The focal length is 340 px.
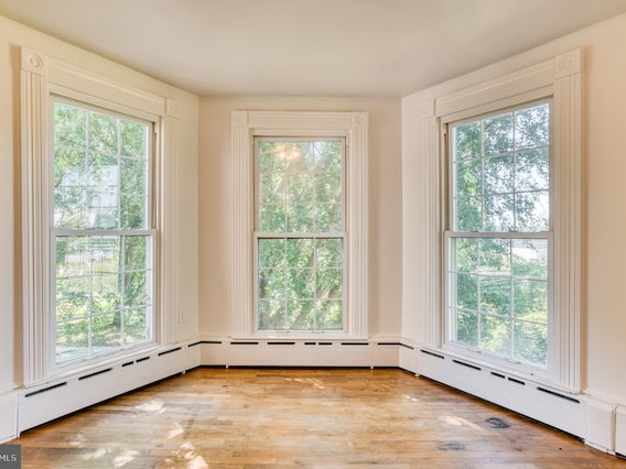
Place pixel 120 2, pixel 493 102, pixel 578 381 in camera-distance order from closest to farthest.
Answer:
pixel 120 2, pixel 578 381, pixel 493 102

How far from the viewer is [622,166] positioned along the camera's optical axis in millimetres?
2072

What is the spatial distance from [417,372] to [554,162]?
202 cm

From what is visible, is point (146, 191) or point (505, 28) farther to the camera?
point (146, 191)

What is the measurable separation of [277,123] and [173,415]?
101 inches

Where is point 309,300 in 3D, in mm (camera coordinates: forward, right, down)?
(3257, -43, 635)

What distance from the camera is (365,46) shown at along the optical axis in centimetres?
237

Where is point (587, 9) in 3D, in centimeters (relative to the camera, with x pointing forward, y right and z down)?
(201, 157, -129)

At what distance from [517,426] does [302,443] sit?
1.45 m

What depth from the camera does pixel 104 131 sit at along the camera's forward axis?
2.56 m

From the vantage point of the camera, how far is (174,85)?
9.76ft

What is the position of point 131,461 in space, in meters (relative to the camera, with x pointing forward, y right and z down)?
(1.82, -1.01, 1.26)

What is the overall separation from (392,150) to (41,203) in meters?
2.87

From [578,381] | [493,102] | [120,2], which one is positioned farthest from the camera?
[493,102]

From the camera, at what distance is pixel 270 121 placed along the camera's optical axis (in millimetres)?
3185

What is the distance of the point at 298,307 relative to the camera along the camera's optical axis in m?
3.26

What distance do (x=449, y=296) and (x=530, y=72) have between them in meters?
1.80

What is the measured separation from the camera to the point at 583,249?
221cm

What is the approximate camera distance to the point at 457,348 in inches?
114

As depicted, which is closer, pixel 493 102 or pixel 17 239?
pixel 17 239

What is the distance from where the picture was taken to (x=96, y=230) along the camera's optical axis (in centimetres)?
247

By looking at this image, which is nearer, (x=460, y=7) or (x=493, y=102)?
(x=460, y=7)

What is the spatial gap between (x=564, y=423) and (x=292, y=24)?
10.1ft
